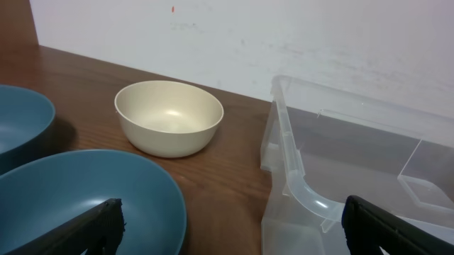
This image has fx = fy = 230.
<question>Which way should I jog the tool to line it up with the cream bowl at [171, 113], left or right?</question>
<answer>left</answer>
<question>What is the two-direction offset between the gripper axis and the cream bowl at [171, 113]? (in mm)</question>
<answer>109 left and 96 down</answer>
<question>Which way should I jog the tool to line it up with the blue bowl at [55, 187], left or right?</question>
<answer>left</answer>
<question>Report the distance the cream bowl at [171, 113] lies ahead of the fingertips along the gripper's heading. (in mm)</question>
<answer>335</answer>
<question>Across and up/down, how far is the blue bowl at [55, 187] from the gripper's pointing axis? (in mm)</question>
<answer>182 left and 90 down</answer>
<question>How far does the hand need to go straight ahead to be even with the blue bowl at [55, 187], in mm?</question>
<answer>118</answer>
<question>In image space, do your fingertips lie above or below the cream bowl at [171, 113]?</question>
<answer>below</answer>
